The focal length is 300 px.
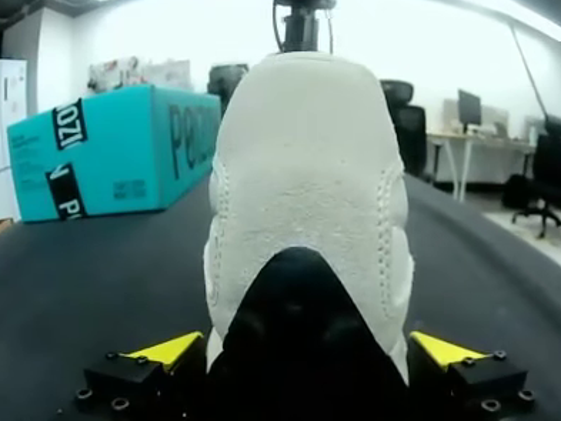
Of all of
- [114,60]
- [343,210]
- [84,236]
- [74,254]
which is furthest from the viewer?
[114,60]

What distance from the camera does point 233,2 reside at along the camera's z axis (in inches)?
101.57

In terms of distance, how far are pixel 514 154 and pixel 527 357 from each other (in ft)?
13.162

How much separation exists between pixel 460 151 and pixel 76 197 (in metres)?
3.314

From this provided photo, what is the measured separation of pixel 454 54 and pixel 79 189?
11.969 ft

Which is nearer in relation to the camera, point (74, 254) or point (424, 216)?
point (74, 254)

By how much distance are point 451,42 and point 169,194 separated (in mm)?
3586

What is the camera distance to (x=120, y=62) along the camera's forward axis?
9.012 ft

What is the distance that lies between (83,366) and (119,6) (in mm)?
3950

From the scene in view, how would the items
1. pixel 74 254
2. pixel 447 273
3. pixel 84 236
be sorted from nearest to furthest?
pixel 447 273 → pixel 74 254 → pixel 84 236

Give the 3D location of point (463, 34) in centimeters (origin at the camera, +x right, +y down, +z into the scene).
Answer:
(203.3, -209.7, 258.1)

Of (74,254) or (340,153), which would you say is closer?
(340,153)

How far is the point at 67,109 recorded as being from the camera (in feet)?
1.007

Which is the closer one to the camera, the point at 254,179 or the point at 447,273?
the point at 254,179

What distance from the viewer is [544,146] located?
2097 mm

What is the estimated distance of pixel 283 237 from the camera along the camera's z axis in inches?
3.41

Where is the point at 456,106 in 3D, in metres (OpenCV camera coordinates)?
(1.932, -1.214, 2.831)

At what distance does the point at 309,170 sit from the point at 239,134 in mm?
26

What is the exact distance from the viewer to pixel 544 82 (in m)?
2.646

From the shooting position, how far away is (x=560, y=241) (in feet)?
5.803

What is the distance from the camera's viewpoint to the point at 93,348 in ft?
0.428

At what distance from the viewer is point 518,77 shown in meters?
2.671

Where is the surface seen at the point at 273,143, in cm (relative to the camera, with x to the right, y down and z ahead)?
(-0.2, -2.1, 9.1)
